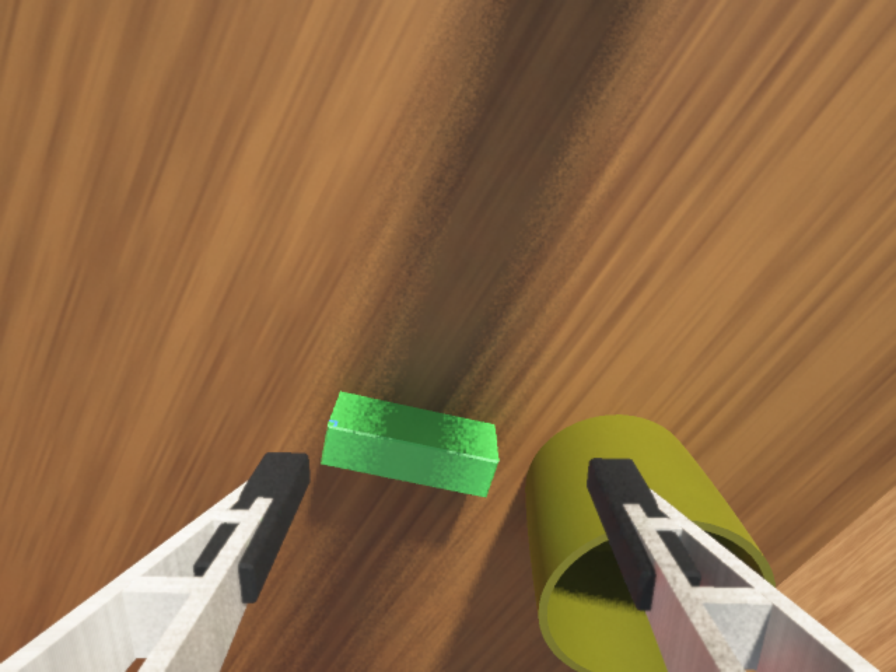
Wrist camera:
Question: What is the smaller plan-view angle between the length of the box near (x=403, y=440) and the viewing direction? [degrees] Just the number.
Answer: 78

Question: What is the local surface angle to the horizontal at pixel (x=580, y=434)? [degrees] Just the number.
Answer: 85

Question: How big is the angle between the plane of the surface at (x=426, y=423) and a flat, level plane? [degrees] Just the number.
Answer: 90

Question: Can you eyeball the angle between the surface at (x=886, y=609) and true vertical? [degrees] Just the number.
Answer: 0

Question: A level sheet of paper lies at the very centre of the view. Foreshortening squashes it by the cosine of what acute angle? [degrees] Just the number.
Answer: 24

